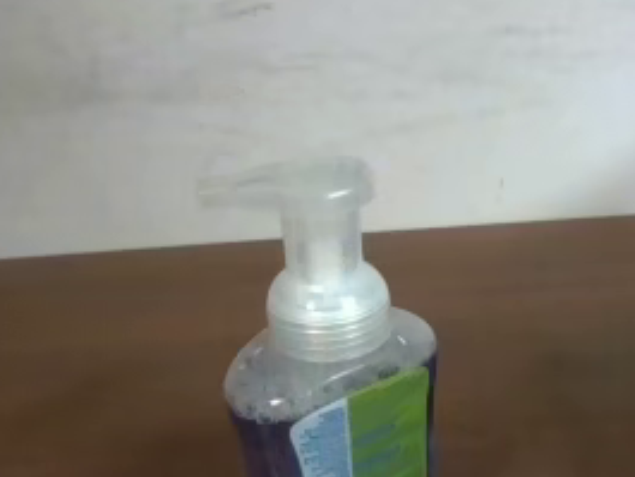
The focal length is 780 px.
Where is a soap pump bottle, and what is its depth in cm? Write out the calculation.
Pixel: (334, 372)
Opposite edges: (225, 391), (434, 364)
Size in the image = √((434 - 225)² + (391 - 364)²) = 211 px
Real size ≈ 7.2 cm
Depth = focal length × real size / size in the image = 780 × 7.2 / 211 = 26.6 cm
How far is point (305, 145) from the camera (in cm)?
58.0
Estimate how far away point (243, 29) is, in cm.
53.6
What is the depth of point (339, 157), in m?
0.586
